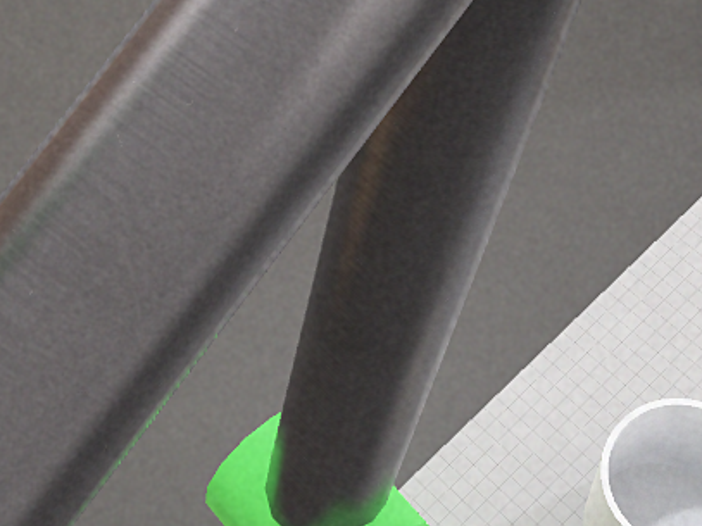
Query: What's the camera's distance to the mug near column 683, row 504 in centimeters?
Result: 70
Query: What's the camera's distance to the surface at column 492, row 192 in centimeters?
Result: 38
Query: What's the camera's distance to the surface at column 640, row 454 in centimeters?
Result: 70
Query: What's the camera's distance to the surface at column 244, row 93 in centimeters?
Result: 24
